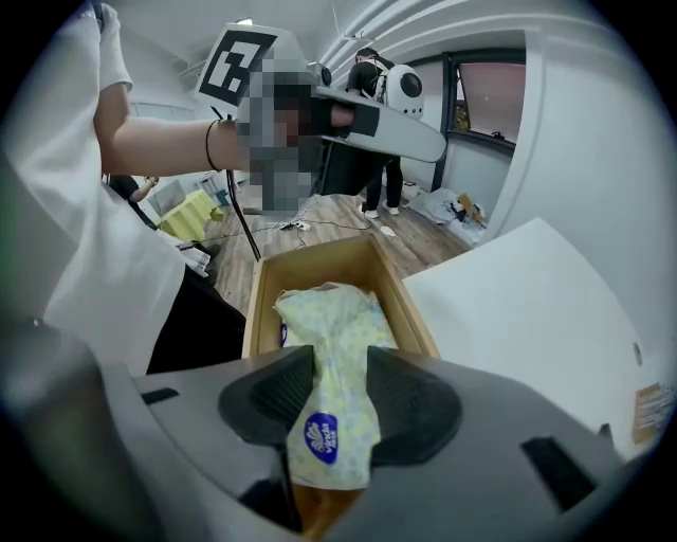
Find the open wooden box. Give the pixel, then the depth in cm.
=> (258, 303), 14.5 cm
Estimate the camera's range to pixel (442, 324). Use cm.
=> 18.7
